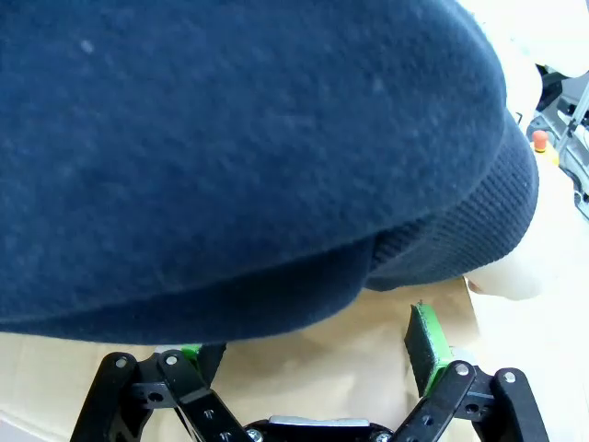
Q: Of the two, point (528, 334) and point (525, 75), which one is farther back? Reply in plain English.
A: Point (525, 75) sits farther back.
Q: Which of these two is further from the camera: point (581, 245), point (574, 290)? Reply in plain English.
A: That's point (581, 245).
Q: In this picture, how far from the camera is point (560, 374) in centimetres? Reply in plain English.
A: Around 22.7 cm.
Q: need distance point (530, 97) to point (579, 289)
In centimetres, please. Reply in plain English.
A: My estimate is 35.7 cm.
Q: How far from the camera would you say point (579, 289) is in centimetres? Reply in plain English.
A: Looks like 43.6 cm.
Q: Could you check if point (530, 97) is closer to the camera than 70 cm? Write 1 for yes and 0 for no.
A: 1
